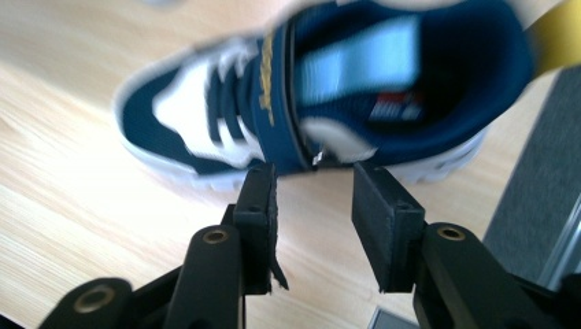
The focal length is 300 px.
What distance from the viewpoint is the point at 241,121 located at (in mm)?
146

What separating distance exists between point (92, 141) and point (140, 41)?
82 millimetres

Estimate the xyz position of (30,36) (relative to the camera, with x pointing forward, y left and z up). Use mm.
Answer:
(226, 198, 98)

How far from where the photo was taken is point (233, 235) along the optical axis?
7.0cm

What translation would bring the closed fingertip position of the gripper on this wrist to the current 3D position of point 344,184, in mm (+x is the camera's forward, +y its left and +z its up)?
(89, -28, -7)

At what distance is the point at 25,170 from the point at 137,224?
0.316 ft

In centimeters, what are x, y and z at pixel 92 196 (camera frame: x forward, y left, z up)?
(21.4, 14.3, -2.3)

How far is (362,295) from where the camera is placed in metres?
0.195

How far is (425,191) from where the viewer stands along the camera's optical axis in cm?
19.7

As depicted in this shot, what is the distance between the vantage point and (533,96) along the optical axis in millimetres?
196

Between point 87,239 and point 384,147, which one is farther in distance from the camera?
point 87,239

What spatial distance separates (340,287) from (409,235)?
0.460ft

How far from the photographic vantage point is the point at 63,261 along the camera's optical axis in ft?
0.695

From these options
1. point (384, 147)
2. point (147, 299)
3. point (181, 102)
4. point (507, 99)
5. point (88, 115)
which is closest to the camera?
point (147, 299)

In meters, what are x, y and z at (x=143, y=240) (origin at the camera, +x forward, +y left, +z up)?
(0.209, 0.103, -0.054)

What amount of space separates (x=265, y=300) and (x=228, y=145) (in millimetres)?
112

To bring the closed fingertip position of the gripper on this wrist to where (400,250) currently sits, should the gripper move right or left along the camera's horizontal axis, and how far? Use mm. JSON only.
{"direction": "right", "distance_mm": 19}

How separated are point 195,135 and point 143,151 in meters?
0.039

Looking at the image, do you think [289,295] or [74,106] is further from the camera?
[74,106]

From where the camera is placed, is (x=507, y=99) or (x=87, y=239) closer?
(x=507, y=99)

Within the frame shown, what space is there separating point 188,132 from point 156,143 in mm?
24

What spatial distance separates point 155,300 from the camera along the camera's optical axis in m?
0.064

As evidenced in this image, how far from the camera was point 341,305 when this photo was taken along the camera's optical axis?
0.196 metres

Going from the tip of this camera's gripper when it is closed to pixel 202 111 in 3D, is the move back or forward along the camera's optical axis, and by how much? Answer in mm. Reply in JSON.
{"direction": "forward", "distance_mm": 44}

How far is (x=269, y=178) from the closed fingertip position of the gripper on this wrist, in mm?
27

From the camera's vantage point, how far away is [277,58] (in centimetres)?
11.9

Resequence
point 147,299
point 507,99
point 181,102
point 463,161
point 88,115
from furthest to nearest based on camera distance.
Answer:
point 88,115
point 463,161
point 181,102
point 507,99
point 147,299
